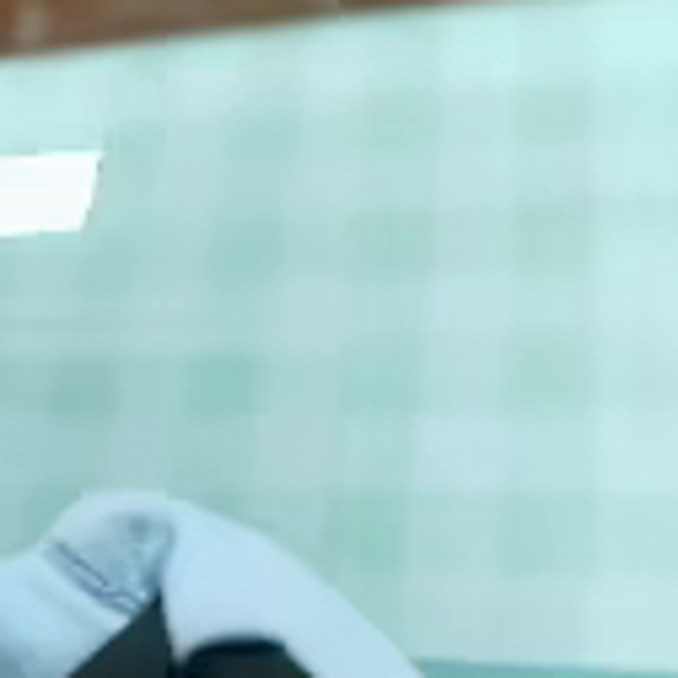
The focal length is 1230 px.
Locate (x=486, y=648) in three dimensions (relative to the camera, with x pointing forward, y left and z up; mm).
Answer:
(517, -61, -128)

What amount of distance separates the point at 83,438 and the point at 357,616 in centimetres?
16.9

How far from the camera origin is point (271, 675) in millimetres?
159

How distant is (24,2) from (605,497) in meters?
0.468

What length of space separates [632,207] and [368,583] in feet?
0.706

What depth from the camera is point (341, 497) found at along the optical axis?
0.563 meters

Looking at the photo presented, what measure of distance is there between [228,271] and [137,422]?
9.1cm

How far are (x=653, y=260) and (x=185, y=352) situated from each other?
223 millimetres

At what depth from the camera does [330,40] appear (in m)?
0.686

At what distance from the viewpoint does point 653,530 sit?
0.525 metres

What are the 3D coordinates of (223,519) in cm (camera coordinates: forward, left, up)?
(56.9, 5.3, -8.4)

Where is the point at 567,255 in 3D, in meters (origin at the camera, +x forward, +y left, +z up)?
(0.595, -0.105, 0.038)

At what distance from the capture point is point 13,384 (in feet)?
2.071

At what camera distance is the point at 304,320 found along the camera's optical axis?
0.610 meters

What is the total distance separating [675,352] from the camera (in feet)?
1.839

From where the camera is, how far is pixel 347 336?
23.65 inches

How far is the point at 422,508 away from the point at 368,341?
0.089 m

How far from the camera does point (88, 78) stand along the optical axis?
2.349 feet
